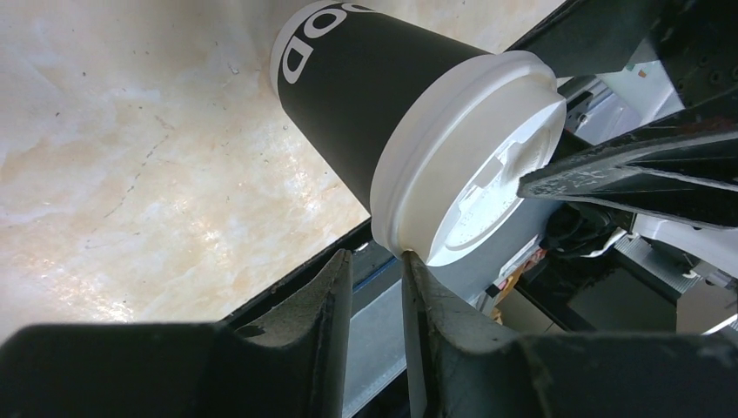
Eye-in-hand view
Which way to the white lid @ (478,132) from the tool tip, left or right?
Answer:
Right
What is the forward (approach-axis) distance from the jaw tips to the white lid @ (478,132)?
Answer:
0.007 m
